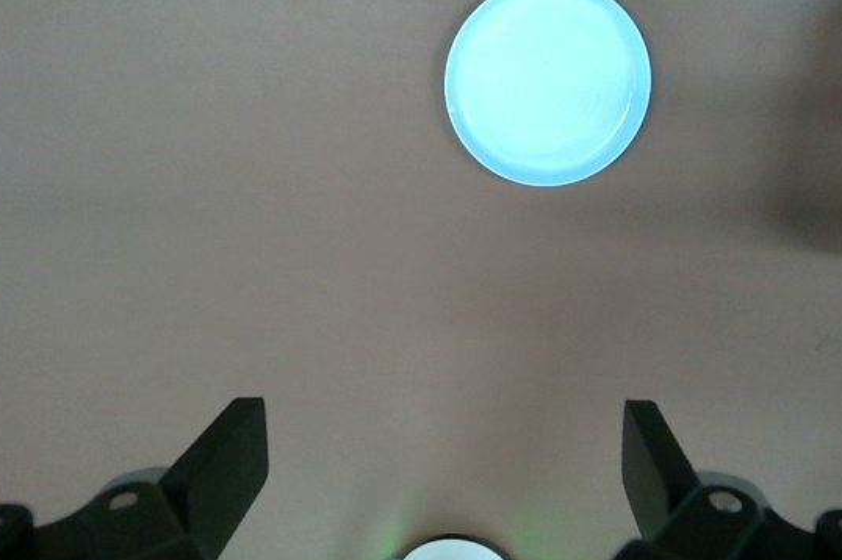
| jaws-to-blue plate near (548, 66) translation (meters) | 0.07 right; 0.15 up; 0.40 forward |
